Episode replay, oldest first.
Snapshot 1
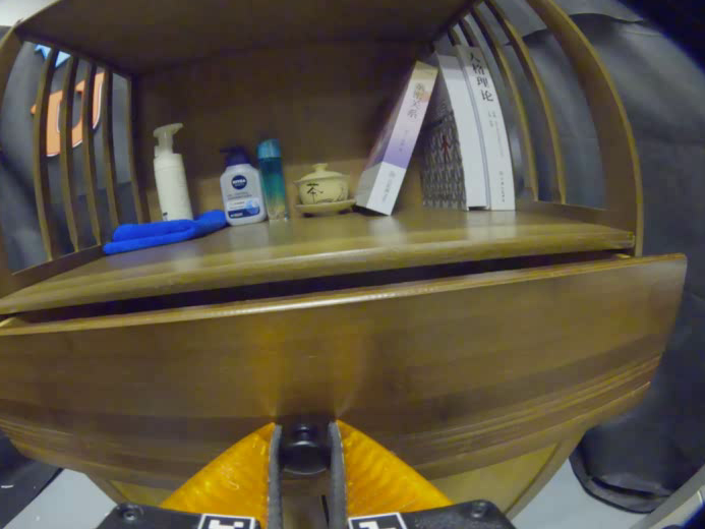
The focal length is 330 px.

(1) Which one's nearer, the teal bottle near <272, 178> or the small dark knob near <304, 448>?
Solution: the small dark knob
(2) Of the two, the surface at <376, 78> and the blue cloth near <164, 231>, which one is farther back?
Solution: the surface at <376, 78>
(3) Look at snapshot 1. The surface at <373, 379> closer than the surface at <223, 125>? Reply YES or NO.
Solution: YES
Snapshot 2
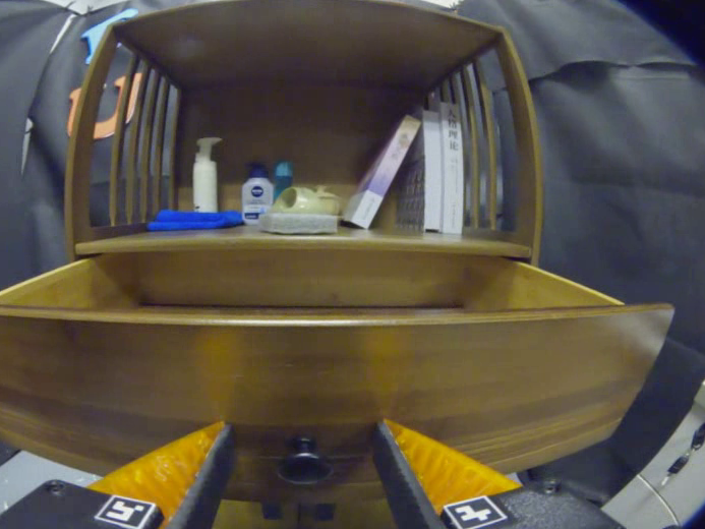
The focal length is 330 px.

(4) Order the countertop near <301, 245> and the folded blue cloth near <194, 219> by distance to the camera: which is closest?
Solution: the countertop
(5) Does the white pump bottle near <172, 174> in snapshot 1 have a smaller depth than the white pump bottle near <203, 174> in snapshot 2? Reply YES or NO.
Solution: YES
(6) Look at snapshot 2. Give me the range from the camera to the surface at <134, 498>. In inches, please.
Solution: 2.1 in
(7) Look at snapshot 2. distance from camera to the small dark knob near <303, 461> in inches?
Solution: 4.7 in
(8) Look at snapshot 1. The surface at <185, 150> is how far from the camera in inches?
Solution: 18.3 in
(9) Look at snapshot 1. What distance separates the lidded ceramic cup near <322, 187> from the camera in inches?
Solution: 17.3 in
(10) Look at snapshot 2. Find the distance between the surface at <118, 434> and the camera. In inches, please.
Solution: 4.7 in
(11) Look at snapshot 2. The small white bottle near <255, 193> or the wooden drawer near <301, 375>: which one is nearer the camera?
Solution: the wooden drawer
